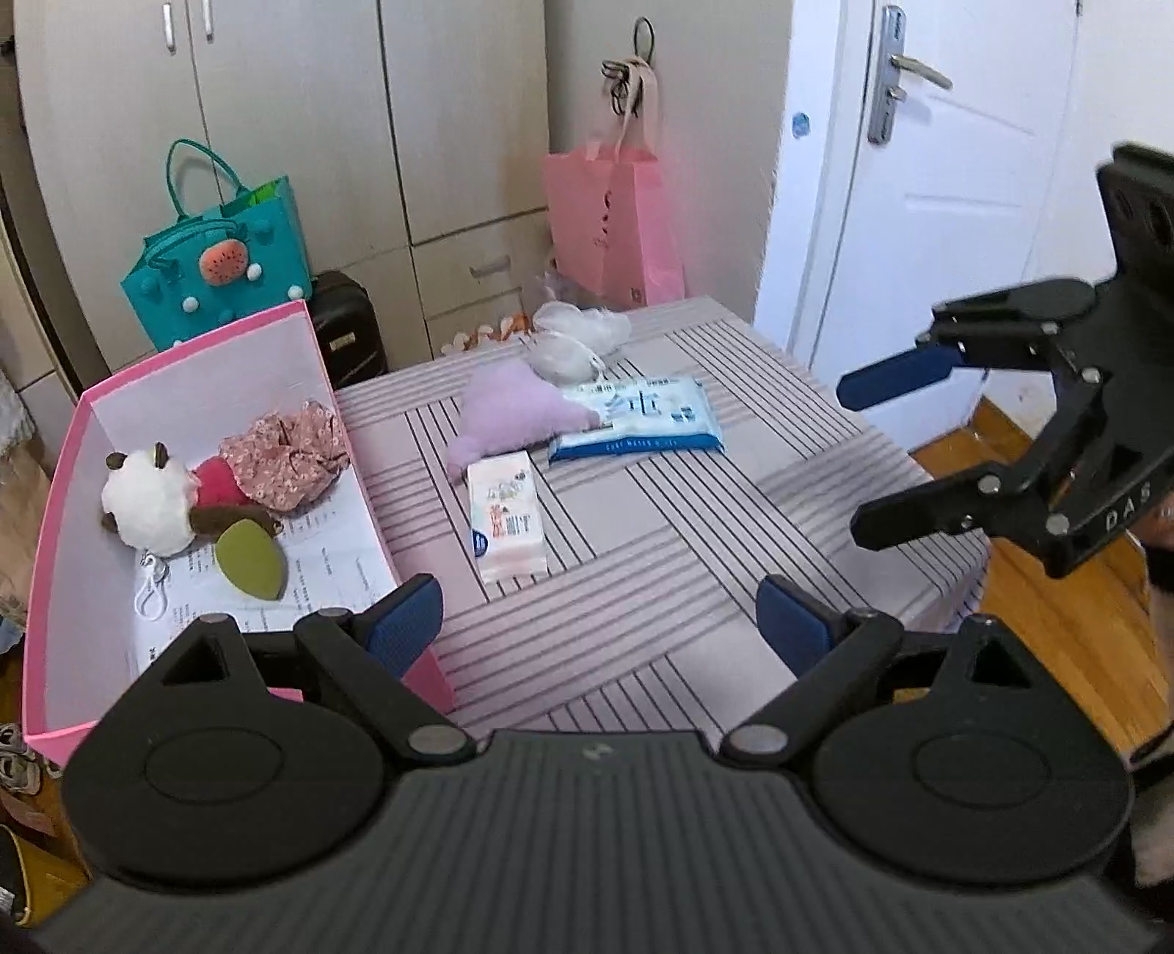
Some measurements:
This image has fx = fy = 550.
<question>width of the white tissue pack near <503, 494>?</question>
<answer>4.3 centimeters</answer>
<question>Which is closer to where the photo was taken from, the pink box near <202, 392> or the white plush near <148, 498>?</question>
<answer>The white plush</answer>
<question>What's the camera depth reading for the purple plush near <511, 409>?</question>
<answer>38.0 centimeters</answer>
<question>So how far away from us is the white tissue pack near <503, 494> in this picture?</question>
<answer>33.9 centimeters</answer>
